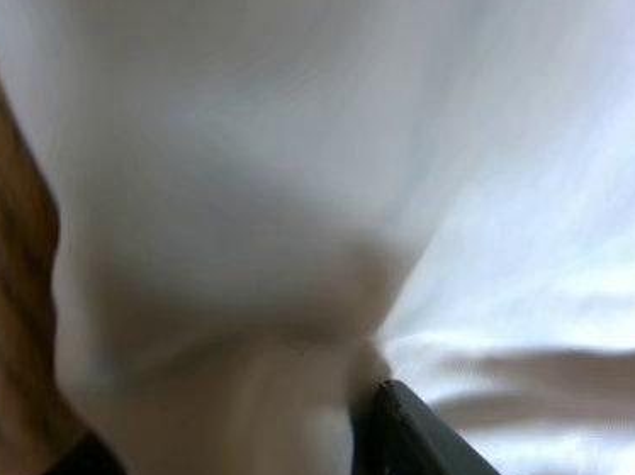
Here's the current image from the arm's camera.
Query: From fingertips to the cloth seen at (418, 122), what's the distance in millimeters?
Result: 56
